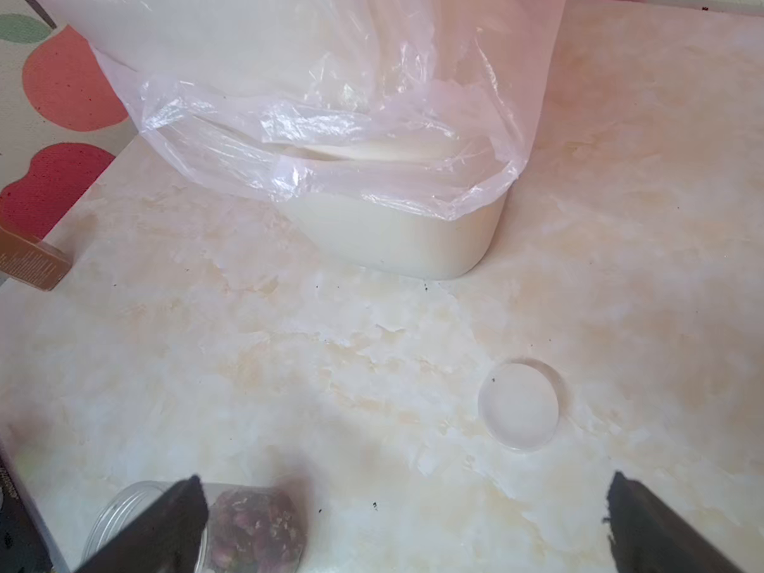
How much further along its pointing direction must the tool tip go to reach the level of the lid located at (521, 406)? ~17.1 cm
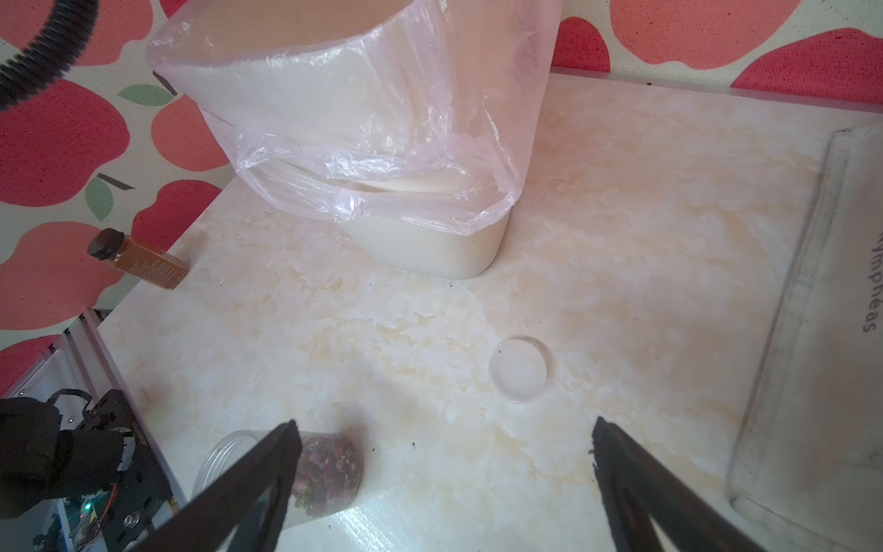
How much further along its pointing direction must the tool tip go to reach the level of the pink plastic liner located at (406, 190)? ~11.6 cm
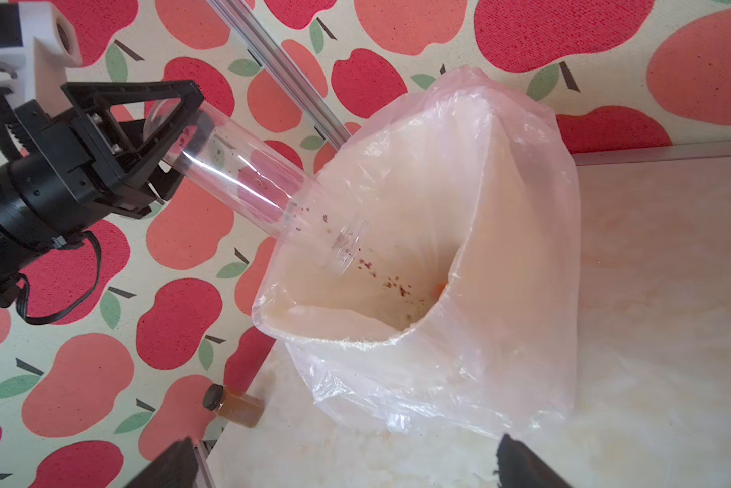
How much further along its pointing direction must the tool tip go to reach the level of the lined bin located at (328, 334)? ~12.7 cm
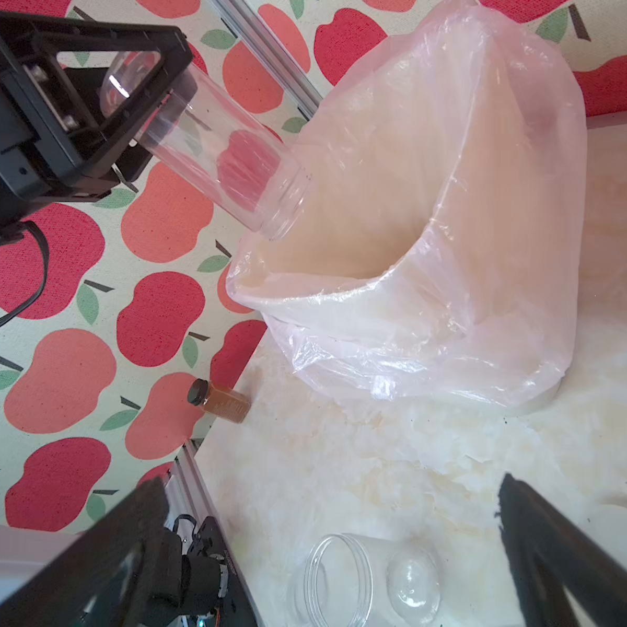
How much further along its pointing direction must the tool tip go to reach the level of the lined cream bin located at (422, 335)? ~10.2 cm
